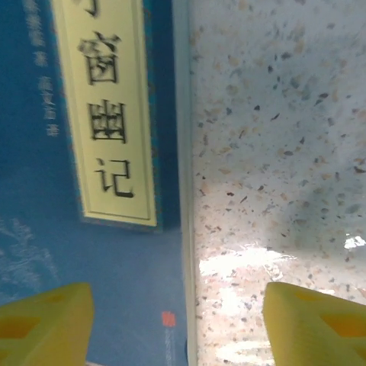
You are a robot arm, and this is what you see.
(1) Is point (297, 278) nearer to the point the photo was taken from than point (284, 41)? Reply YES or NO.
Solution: NO.
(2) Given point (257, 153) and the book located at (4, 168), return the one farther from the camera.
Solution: The book located at (4, 168).
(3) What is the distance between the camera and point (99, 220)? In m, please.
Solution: 0.118 m.
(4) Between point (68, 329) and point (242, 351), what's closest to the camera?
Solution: Point (68, 329).
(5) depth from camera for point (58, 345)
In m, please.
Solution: 0.068 m.
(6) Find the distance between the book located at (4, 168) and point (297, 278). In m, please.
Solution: 0.124 m.
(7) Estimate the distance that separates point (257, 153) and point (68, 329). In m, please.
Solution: 0.075 m.
